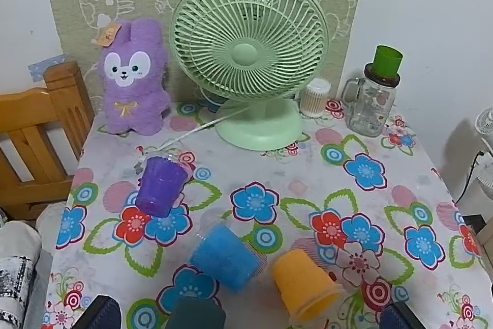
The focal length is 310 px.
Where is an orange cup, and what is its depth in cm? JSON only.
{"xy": [304, 283], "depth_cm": 34.8}
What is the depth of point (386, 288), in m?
0.411
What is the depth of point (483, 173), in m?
0.721
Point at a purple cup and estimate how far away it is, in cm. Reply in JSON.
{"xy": [160, 185], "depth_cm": 43.9}
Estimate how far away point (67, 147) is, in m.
0.684
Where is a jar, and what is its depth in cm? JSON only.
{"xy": [371, 97], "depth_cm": 53.9}
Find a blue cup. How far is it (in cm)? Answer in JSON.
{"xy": [224, 256], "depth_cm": 37.2}
